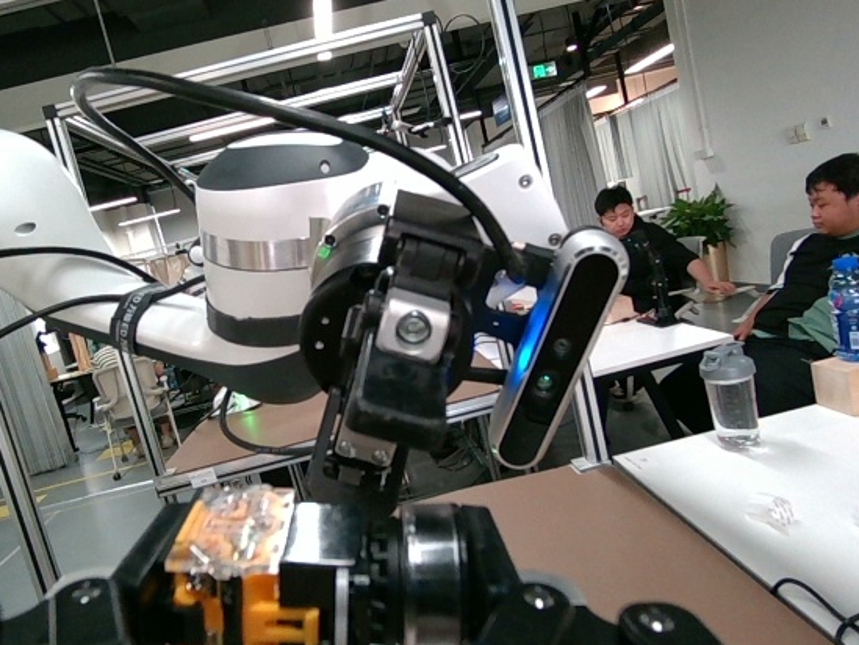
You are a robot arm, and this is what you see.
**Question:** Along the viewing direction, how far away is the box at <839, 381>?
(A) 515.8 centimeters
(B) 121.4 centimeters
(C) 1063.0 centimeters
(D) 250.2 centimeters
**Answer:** (B) 121.4 centimeters

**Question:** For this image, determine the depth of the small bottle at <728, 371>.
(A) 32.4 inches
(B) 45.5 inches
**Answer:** (B) 45.5 inches

